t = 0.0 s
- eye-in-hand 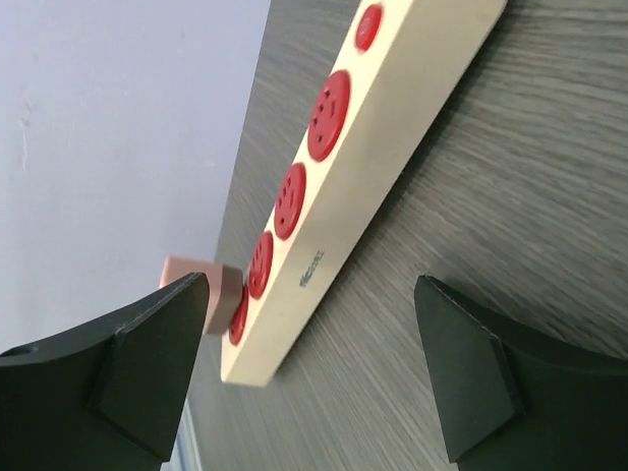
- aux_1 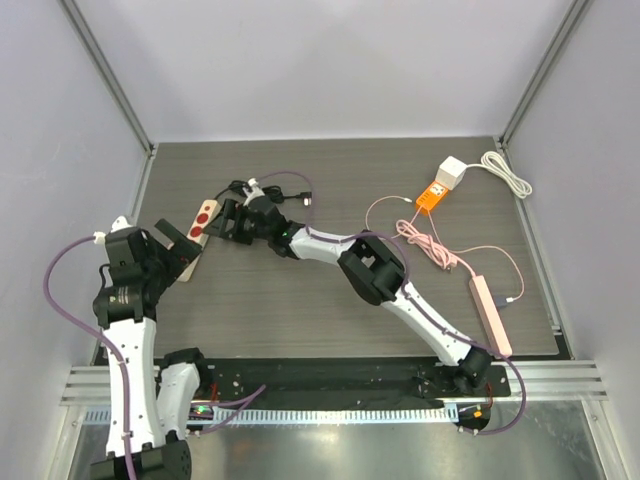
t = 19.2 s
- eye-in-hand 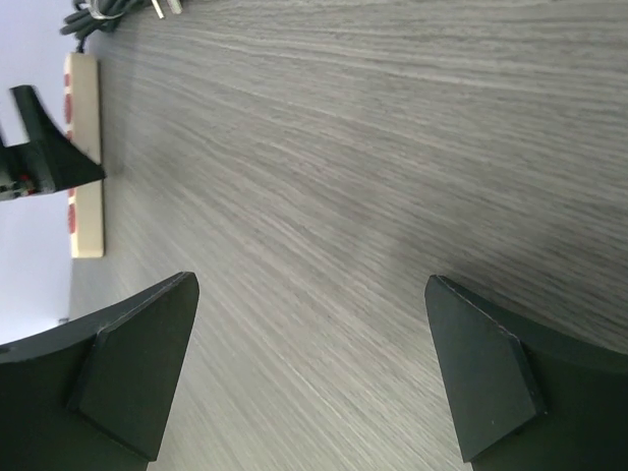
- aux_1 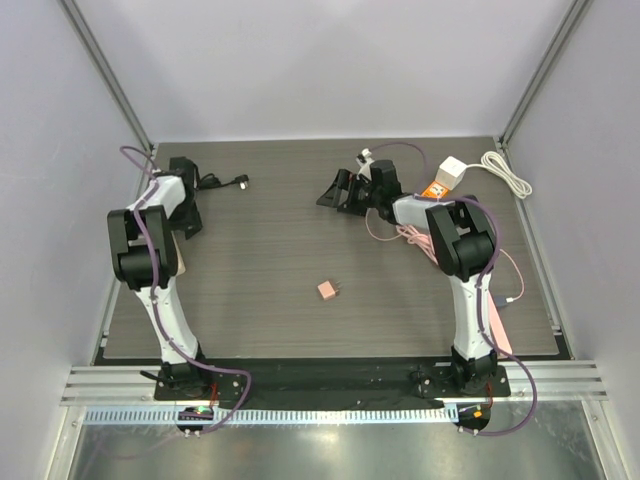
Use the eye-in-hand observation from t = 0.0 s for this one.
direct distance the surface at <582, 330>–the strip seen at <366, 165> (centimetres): 8.6
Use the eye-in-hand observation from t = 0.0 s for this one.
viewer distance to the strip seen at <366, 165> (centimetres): 15.0
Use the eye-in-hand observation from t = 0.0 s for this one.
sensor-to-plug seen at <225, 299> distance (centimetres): 22.1
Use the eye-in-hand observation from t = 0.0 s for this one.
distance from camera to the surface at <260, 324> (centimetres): 20.9
